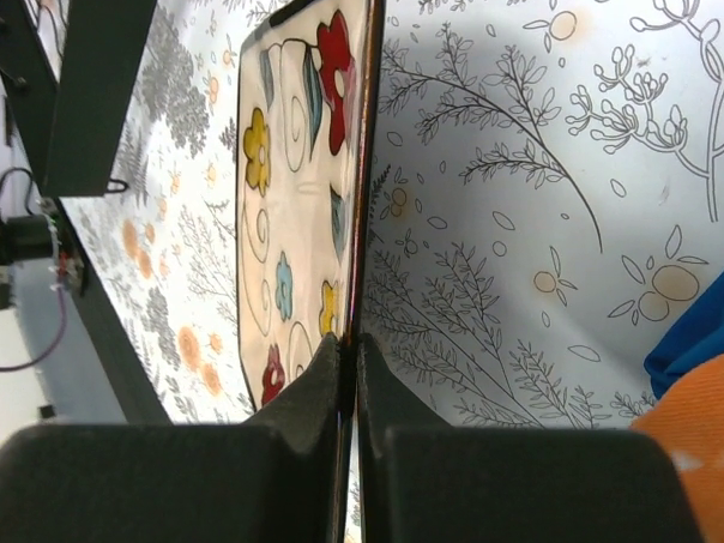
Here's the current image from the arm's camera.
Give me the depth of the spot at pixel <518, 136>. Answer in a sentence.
Looking through the camera, the spot at pixel <518, 136> is about 0.179 m away.

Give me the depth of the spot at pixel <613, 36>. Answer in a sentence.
Looking through the camera, the spot at pixel <613, 36> is about 0.152 m away.

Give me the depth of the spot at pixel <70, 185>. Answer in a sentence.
Looking through the camera, the spot at pixel <70, 185> is about 0.404 m away.

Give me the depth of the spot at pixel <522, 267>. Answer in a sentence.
Looking through the camera, the spot at pixel <522, 267> is about 0.185 m away.

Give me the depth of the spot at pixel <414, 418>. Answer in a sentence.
Looking through the camera, the spot at pixel <414, 418> is about 0.081 m away.

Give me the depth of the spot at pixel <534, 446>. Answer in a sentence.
Looking through the camera, the spot at pixel <534, 446> is about 0.033 m away.

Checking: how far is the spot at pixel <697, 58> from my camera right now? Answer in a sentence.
Measured from the camera, the spot at pixel <697, 58> is 0.138 m away.

